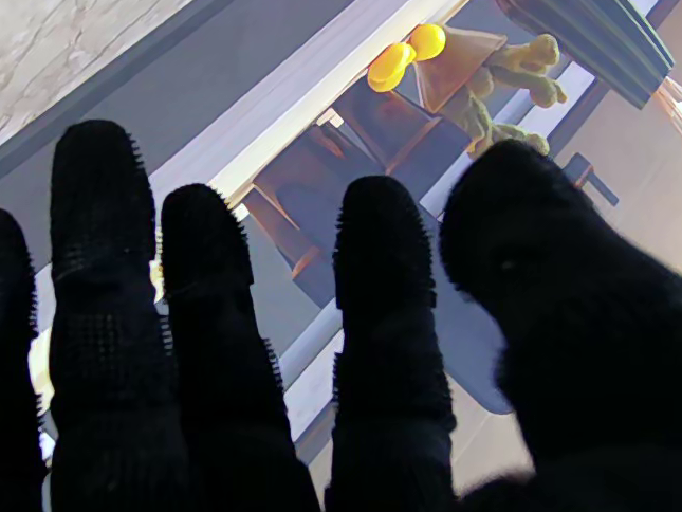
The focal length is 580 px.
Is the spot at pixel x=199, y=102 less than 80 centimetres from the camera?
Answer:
yes
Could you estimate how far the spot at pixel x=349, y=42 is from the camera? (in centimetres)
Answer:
48
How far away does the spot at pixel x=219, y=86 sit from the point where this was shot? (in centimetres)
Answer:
43
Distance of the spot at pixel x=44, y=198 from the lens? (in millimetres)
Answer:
360
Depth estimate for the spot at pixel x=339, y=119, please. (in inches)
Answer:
18
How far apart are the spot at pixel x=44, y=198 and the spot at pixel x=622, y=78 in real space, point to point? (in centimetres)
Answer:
52
